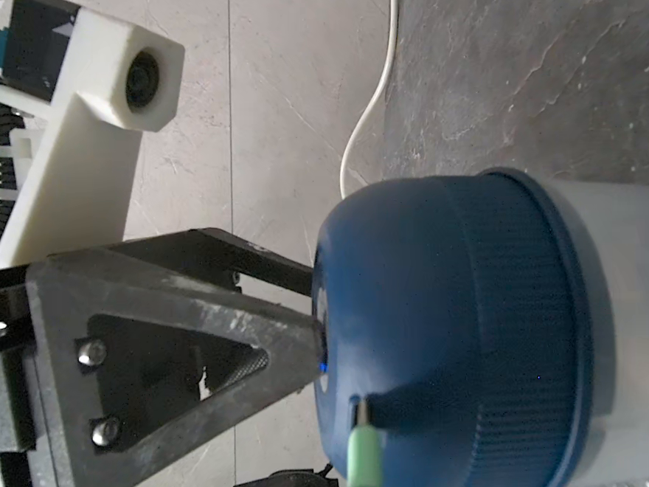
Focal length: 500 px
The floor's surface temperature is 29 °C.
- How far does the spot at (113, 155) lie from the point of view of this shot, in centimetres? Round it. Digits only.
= 18
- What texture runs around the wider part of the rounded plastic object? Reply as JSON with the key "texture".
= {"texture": "ribbed"}
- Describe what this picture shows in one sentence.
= A black robotic gripper is up against a dark blue, rounded plastic object with a clear section, above a grey tiled floor with a white cable on it.
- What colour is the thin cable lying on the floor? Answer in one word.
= White
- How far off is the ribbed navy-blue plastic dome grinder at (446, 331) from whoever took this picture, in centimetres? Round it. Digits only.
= 10
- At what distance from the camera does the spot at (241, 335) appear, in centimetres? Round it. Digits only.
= 14
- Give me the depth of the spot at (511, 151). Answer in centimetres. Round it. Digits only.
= 26
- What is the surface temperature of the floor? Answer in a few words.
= 29 °C
